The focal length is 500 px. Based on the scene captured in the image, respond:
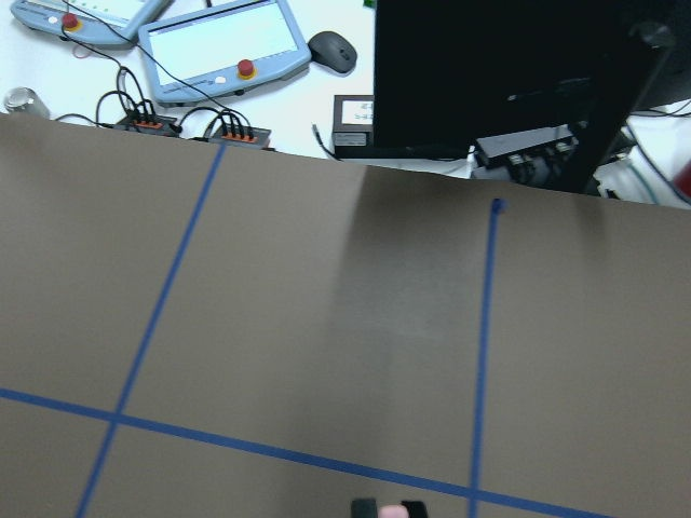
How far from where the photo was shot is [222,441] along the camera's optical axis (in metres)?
0.553

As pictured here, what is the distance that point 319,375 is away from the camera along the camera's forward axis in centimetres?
57.7

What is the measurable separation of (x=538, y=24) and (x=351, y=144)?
319 millimetres

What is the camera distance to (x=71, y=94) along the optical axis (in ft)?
2.918

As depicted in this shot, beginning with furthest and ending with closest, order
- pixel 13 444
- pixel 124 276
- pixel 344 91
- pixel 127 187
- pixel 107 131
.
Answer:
pixel 344 91 → pixel 107 131 → pixel 127 187 → pixel 124 276 → pixel 13 444

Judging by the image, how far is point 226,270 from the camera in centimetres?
64.9

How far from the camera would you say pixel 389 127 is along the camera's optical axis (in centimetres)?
63.4

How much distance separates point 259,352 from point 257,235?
0.161m

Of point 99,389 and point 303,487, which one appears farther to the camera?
point 99,389

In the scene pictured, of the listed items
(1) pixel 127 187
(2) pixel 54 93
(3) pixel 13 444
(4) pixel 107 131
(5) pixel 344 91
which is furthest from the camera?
(2) pixel 54 93

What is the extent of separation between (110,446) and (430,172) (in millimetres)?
558

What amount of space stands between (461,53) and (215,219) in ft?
1.238

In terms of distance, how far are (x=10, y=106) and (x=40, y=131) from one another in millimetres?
90

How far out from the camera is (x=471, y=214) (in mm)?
655

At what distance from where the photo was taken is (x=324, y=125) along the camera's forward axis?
31.79 inches

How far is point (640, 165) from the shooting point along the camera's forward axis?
0.737 metres

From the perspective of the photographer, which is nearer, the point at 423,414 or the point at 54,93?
the point at 423,414

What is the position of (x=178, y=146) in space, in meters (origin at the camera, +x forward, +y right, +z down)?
(0.751, -0.253, -0.167)

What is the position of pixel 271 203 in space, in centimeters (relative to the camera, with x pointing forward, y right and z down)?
(69.0, -10.4, -7.5)

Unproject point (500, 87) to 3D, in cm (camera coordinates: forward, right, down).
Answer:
(59.9, 18.4, -20.4)

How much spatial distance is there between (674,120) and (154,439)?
33.81 inches

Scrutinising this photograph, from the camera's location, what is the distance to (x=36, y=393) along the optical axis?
595 mm
